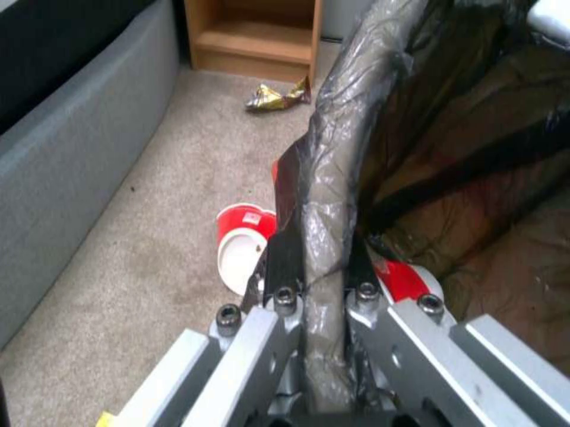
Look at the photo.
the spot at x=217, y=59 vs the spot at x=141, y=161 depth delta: 9.9 inches
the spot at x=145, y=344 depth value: 17.6 inches
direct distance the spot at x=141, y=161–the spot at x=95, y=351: 14.1 inches
